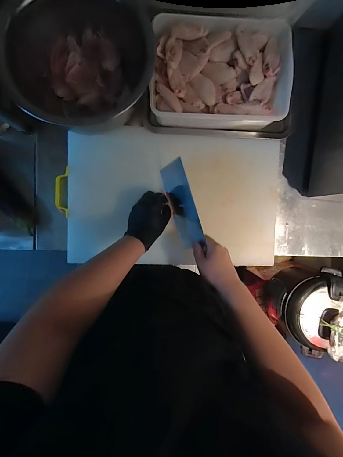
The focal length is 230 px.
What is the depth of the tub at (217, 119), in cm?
54.3
